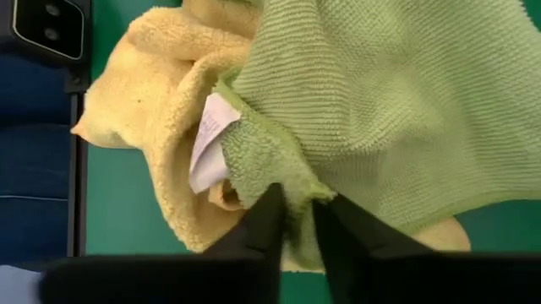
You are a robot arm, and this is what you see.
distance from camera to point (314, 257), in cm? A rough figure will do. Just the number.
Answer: 11
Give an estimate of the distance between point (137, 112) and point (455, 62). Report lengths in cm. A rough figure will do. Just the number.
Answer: 16
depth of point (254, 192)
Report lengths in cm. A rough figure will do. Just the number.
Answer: 11
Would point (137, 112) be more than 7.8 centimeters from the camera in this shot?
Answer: Yes
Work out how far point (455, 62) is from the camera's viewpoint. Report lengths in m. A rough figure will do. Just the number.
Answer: 0.11
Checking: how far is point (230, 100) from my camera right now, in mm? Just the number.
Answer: 106
